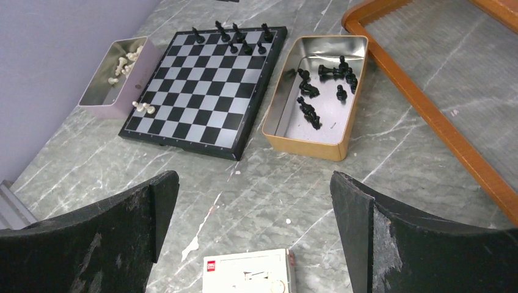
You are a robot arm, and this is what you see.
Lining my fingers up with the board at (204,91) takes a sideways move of 0.11 m to the left.
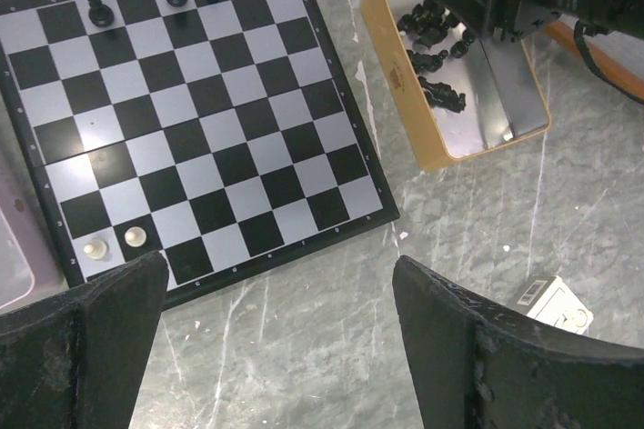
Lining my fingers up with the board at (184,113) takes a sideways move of 0.09 m to the left.
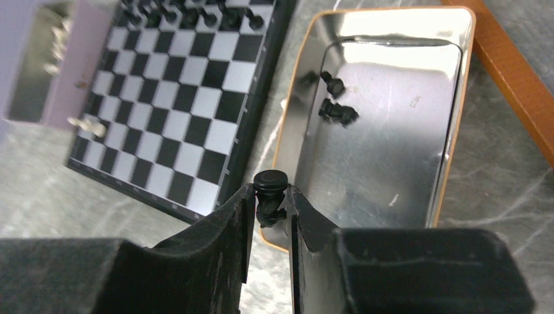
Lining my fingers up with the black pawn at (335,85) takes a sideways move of 0.05 m to the right.
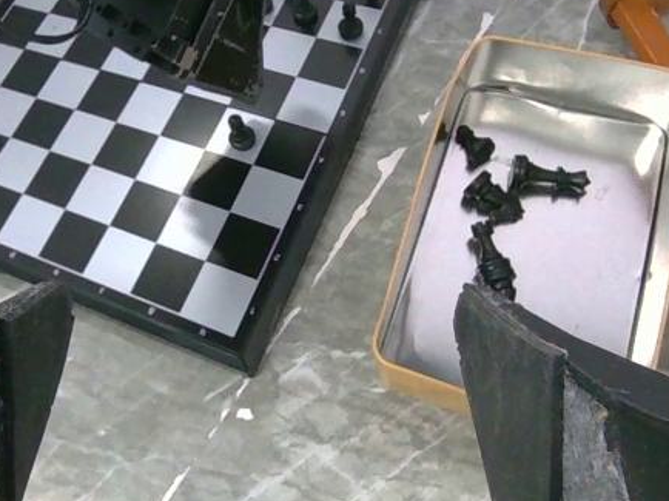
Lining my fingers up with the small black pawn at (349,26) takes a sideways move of 0.04 m to the right.
